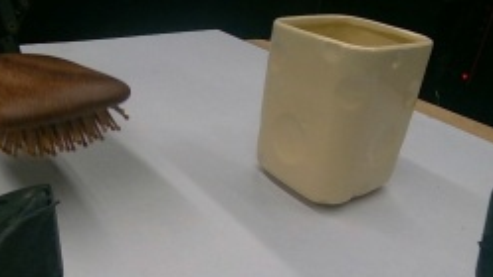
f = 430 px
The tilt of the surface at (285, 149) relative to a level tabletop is 88°.
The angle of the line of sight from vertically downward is 64°.
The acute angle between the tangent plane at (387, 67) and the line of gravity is 1°.
